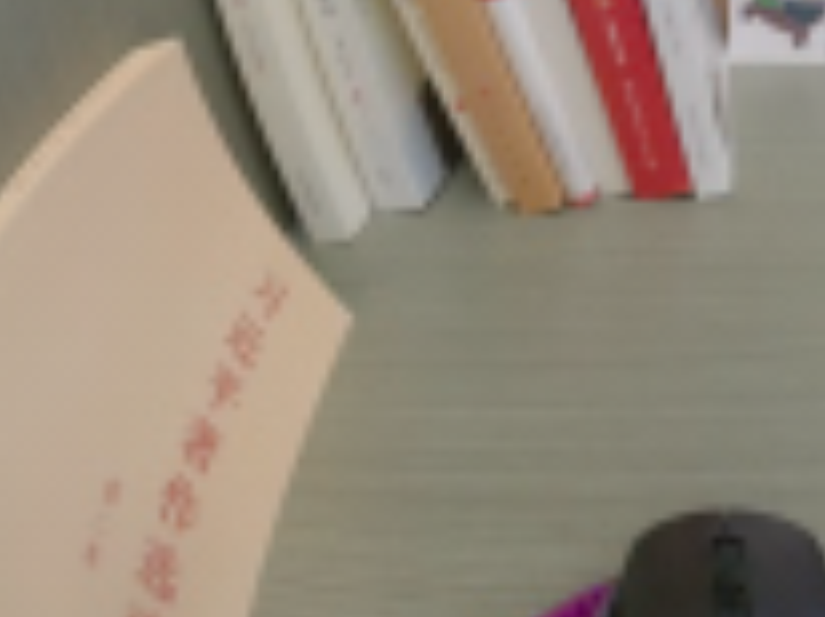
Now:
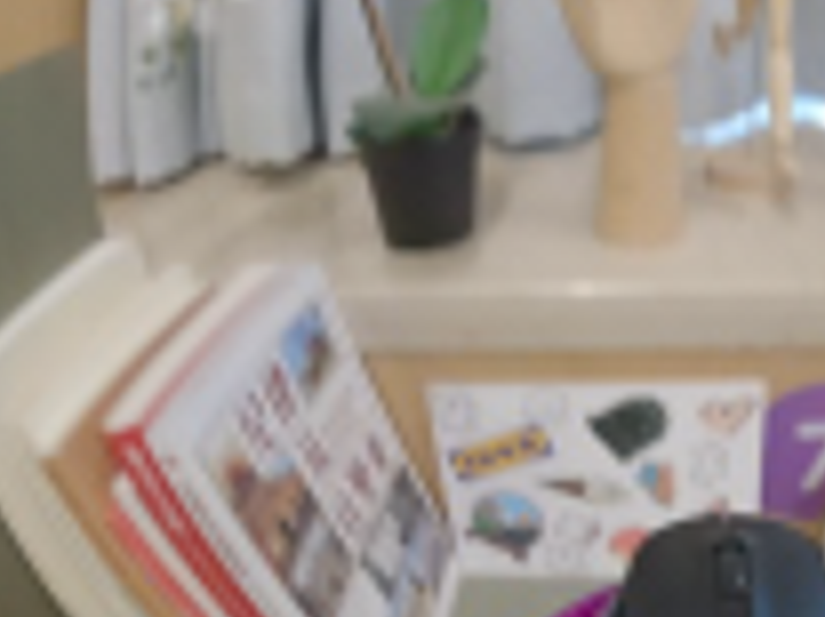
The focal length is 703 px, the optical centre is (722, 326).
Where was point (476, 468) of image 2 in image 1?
out of view
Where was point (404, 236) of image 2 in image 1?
out of view
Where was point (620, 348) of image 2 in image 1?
out of view
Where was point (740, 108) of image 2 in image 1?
out of view
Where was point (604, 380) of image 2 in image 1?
out of view
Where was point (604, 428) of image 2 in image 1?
out of view
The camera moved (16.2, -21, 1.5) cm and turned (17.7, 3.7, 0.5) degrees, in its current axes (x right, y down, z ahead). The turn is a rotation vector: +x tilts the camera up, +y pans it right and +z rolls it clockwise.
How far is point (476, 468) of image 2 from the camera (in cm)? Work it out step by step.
Same point in image 1: out of view, so can't triangulate
Estimated depth ≈ 43.4 cm
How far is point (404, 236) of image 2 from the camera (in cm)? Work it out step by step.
Same point in image 1: out of view, so can't triangulate
Estimated depth ≈ 42.4 cm
